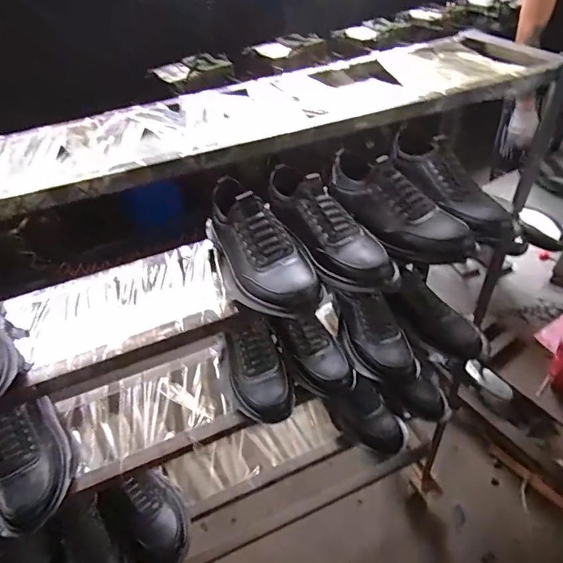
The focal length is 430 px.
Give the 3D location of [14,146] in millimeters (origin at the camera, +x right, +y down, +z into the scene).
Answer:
(-298, -150, 481)

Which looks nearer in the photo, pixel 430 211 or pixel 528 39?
pixel 430 211

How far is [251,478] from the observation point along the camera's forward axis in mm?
1001

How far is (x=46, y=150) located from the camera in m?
0.473

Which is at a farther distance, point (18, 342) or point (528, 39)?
point (528, 39)

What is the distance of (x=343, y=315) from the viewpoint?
0.925 metres

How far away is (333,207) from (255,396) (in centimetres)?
37.0

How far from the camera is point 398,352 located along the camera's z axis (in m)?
0.847

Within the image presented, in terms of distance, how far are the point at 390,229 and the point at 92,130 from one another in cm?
43.6

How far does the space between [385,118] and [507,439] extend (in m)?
1.617

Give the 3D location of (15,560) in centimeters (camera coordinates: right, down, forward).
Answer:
(-52.2, 54.7, 84.6)

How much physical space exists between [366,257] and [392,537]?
1.292m

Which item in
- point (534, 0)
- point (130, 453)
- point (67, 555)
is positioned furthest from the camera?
point (534, 0)

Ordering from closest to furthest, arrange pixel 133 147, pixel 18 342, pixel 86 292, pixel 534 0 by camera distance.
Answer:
pixel 133 147 < pixel 18 342 < pixel 86 292 < pixel 534 0

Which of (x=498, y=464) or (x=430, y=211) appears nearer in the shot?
(x=430, y=211)

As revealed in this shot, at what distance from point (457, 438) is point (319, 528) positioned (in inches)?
26.29

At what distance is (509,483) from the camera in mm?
1612

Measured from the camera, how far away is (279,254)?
599 millimetres

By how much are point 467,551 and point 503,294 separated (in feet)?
2.957

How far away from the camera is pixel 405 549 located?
1.444 metres

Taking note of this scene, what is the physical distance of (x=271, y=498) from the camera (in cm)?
153.3

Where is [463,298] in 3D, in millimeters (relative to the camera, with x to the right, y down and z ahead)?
(536, 50, 1269)

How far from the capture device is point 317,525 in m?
1.513
